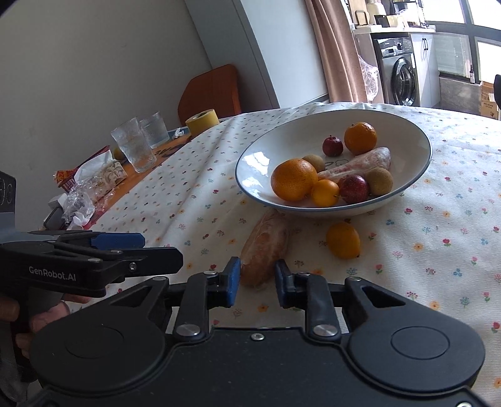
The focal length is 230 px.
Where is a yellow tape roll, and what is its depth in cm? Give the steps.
Position in the image: (202, 120)
Opposite edges: (188, 129), (216, 114)
Span in the image = √((216 − 188)² + (129 − 114)²) = 32 px
Actual span ≈ 7.7 cm
Depth = focal length × actual span ÷ span in the image = 230 × 7.7 ÷ 32 = 55.3 cm
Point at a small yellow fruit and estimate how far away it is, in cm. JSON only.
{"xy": [343, 239], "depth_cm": 15.9}
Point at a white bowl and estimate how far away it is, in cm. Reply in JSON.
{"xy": [282, 141], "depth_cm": 29.8}
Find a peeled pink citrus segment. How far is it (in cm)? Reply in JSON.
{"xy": [360, 164], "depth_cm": 20.1}
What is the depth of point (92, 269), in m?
0.092
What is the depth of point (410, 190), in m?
0.188
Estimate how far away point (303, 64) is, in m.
0.947
